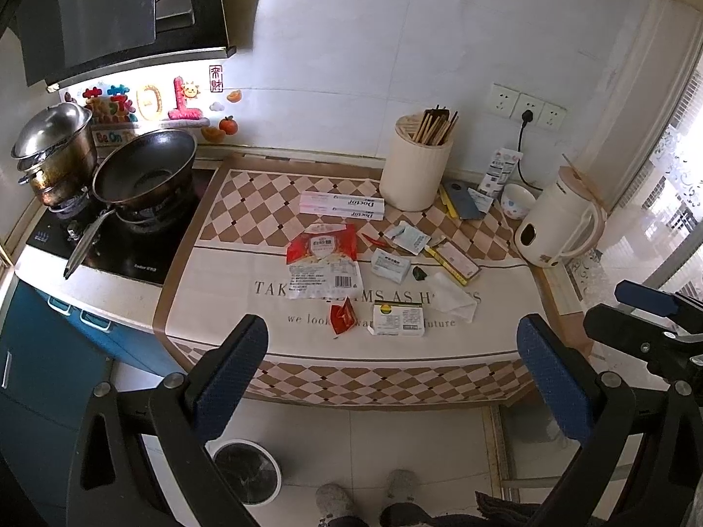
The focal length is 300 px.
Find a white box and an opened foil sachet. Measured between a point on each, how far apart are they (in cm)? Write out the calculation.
White box: pixel (398, 319), depth ≈ 54.1 cm
Opened foil sachet: pixel (407, 236), depth ≈ 69.0 cm
Difference in the image plane ≈ 15.4 cm
Depth difference = 69.0 - 54.1 = 14.9 cm
Distance = sqrt(difference in the image plane^2 + depth difference^2) = sqrt(15.4^2 + 14.9^2) = 21.4 cm
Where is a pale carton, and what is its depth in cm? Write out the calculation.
Position in the image: (391, 266)
Edges: (370, 260), (407, 273)
Size in pixels = sqrt((407 - 370)^2 + (273 - 260)^2) = 39 px
True size ≈ 8.3 cm
Depth = focal length * true size / size in pixels = 300 * 8.3 / 39 = 63.8 cm
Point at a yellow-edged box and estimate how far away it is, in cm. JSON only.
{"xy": [453, 263], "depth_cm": 66.1}
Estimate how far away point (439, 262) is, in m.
0.659
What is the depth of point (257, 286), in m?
0.529
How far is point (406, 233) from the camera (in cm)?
69.5
